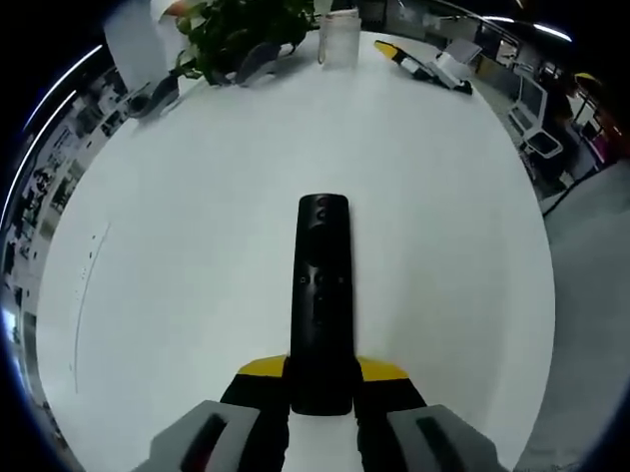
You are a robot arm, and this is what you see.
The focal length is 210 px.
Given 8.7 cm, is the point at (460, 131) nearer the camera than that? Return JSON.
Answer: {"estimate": false}
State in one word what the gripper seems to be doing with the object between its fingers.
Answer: Grasping
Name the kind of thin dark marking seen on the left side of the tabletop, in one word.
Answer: Line
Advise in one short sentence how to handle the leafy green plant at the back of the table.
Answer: Move it gently without squeezing or pulling its leaves.
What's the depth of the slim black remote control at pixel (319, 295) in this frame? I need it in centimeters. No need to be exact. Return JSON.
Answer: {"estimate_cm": 11}
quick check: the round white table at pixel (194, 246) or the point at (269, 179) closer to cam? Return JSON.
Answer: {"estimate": "round white table at pixel (194, 246)"}
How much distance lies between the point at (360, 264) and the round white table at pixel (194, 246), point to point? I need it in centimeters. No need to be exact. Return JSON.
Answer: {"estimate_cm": 14}
